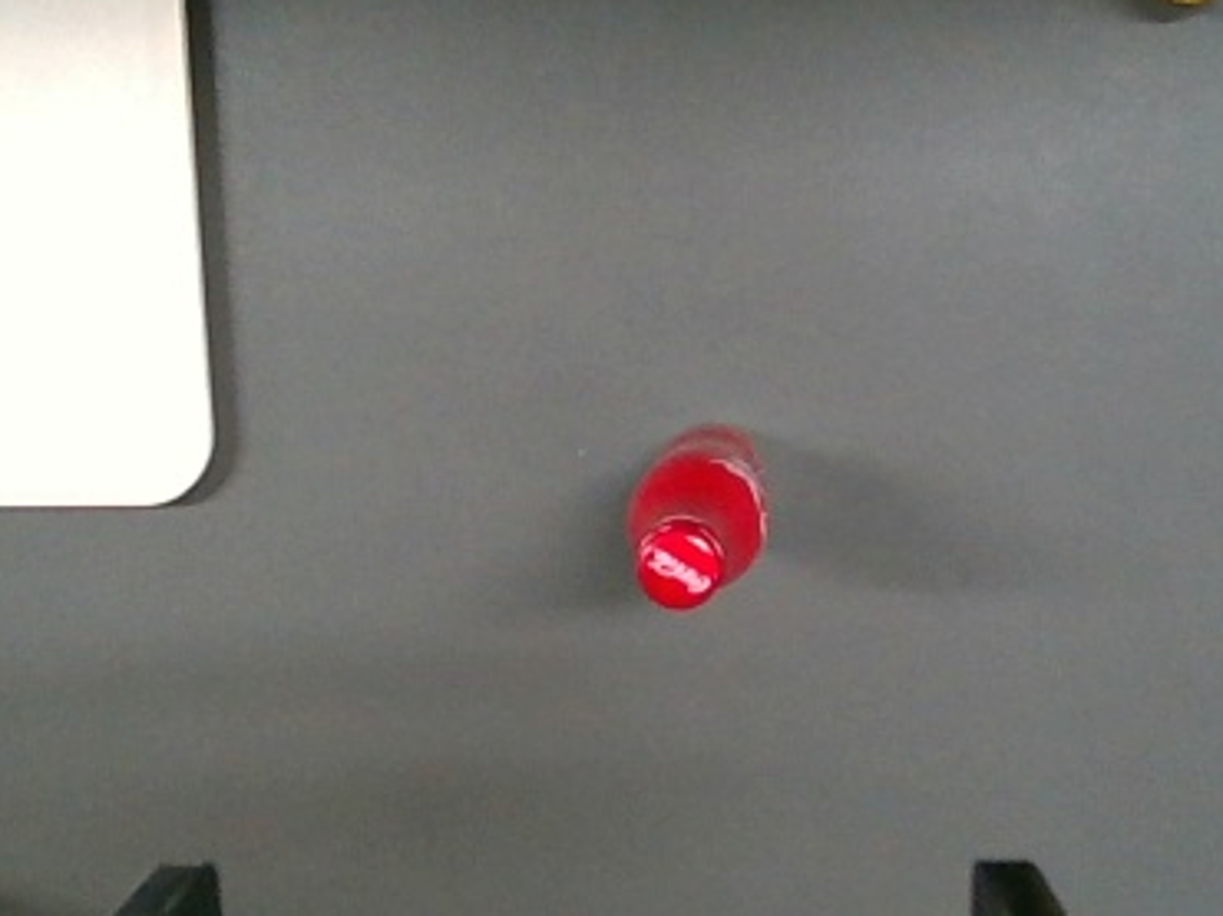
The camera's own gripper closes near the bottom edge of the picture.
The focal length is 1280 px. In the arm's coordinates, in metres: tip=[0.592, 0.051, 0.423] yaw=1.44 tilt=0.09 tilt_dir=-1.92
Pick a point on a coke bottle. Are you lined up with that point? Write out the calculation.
Coke bottle: at (695, 520)
Spot straight below the gripper: (707, 522)
Offset right in the picture ≈ -0.004 m
Offset up in the picture ≈ 0.000 m
Picture right, in the arm's axes = (cos(yaw), sin(yaw)) = (cos(1.44), sin(1.44)) = (0.130, 0.991)
Picture up, in the arm's axes = (-sin(yaw), cos(yaw)) = (-0.991, 0.130)
Move = offset right × picture right + offset up × picture up = -0.004 × (0.130, 0.991) + 0.000 × (-0.991, 0.130) = (-0.001, -0.004) m
New position = tip + move = (0.592, 0.051) + (-0.001, -0.004) = (0.591, 0.047) m
Length of the move = √((-0.001)² + (-0.004)²) = 0.004 m
Lined up (within 0.02 m)? 0.004 < 0.02, so yes
